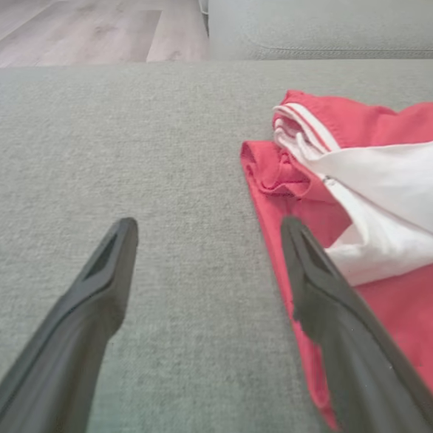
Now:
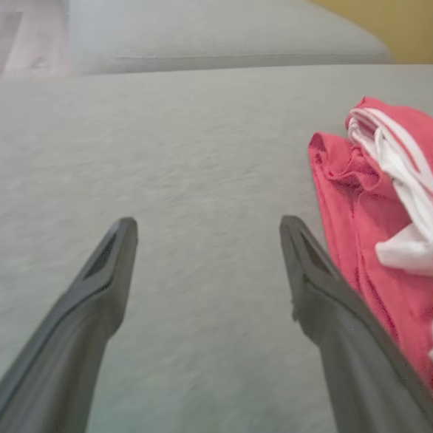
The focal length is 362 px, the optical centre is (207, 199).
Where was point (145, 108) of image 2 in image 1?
[325, 86]
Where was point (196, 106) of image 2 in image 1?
[371, 87]
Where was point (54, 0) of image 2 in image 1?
[188, 0]
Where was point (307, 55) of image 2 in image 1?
out of view
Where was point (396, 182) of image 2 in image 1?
moved
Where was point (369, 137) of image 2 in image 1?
moved
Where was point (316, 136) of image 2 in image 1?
moved
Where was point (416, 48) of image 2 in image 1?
out of view
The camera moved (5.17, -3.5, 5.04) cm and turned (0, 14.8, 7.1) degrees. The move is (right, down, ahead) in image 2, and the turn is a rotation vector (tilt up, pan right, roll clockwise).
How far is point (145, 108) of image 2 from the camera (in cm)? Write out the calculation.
In image 1: (325, 86)
Lens distortion: small
With the camera's turn undone = (325, 86) rotated by (0, -14.8, -7.1) degrees = (214, 83)
Parallax in x = 214 - 145 = 69 px
Pixels from centre = 214 - 207 = 7 px
Depth = (focal length · move right - pixels from centre · move ahead) / parallax = (362 · 5.17 - 7 · 5.04) / 69 = (1871.54 - 35.28) / 69 = 1836.26 / 69 = 26.6 cm
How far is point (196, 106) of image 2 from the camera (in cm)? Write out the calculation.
In image 1: (371, 87)
Lens distortion: small
With the camera's turn undone = (371, 87) rotated by (0, -14.8, -7.1) degrees = (255, 83)
Parallax in x = 255 - 196 = 59 px
Pixels from centre = 255 - 207 = 48 px
Depth = (focal length · move right - pixels from centre · move ahead) / parallax = (362 · 5.17 - 48 · 5.04) / 59 = (1871.54 - 241.92) / 59 = 1629.62 / 59 = 27.6 cm
